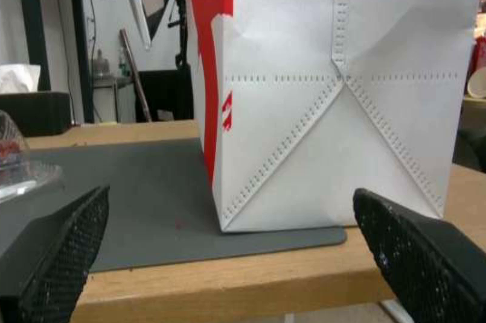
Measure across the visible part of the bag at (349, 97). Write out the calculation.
Physical size ~ 19.7 cm
Edge pixels: (218, 97), (462, 97)
Apparent size = 462 - 218 = 244 px
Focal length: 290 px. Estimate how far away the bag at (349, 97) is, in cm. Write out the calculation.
Distance from the camera = focal length * physical size / apparent size = 290 * 19.7 / 244 = 23.4 cm
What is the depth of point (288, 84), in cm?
22.7
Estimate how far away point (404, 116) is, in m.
0.235
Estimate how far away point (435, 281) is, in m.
0.078
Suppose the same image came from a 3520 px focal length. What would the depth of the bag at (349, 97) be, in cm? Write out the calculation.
Distance from the camera = focal length * physical size / apparent size = 3520 * 19.7 / 244 = 284.2 cm
